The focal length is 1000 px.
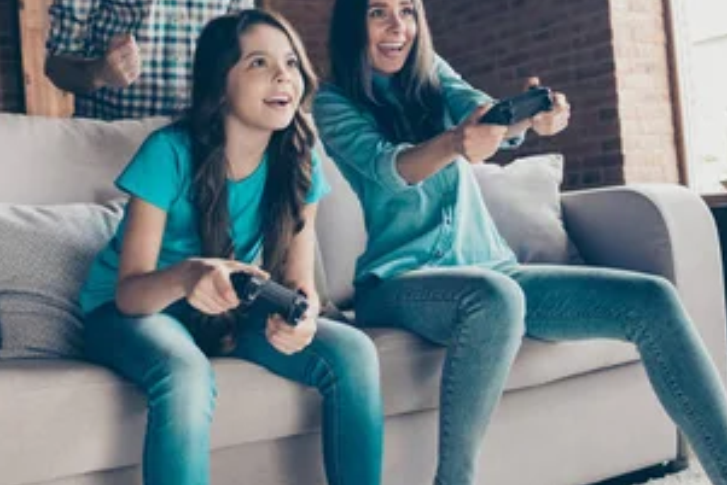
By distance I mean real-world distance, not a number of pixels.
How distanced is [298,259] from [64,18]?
1084 millimetres

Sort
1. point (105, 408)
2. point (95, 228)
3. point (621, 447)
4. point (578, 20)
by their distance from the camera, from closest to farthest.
point (105, 408) < point (95, 228) < point (621, 447) < point (578, 20)

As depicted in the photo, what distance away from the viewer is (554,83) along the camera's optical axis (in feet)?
15.3

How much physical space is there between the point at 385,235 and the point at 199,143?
1.61 feet

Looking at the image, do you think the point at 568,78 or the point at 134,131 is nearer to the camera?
the point at 134,131

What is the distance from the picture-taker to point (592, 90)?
4445 millimetres

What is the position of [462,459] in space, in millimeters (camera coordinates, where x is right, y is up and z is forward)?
(166, -370, 1715)

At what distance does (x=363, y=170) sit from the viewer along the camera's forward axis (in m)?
1.90

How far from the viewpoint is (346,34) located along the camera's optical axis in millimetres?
1940

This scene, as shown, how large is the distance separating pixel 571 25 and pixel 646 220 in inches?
97.0

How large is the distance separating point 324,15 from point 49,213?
3962 mm

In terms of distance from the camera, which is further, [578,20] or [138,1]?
[578,20]

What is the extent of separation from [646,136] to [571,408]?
2.60 m

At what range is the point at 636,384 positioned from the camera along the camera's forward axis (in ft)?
7.20

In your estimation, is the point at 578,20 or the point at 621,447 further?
the point at 578,20

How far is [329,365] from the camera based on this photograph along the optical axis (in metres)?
1.56

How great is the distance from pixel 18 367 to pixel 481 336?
2.51 ft

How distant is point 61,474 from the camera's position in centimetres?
142

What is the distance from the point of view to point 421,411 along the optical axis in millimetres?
1845

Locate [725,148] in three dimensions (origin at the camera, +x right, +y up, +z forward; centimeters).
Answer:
(158, 41, 451)

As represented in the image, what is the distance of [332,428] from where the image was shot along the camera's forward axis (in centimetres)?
156

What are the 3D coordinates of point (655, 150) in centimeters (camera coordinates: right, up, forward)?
(126, 40, 444)

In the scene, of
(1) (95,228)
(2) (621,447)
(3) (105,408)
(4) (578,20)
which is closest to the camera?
(3) (105,408)
